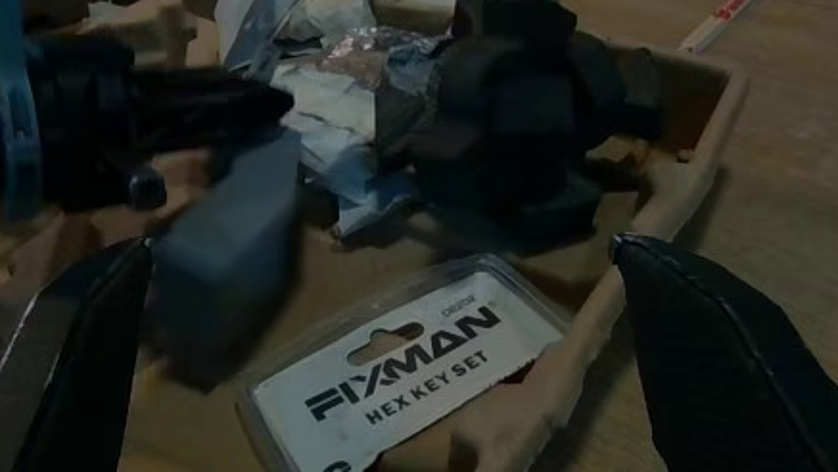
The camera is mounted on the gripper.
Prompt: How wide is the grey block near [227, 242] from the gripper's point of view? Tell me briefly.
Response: The physical width of the grey block near [227, 242] comes out to 0.052 meters.

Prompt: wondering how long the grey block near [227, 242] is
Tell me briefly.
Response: Along its longest axis, the grey block near [227, 242] measures 0.102 meters.

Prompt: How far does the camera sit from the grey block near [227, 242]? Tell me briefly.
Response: The distance between the lens and the grey block near [227, 242] is 0.296 meters.

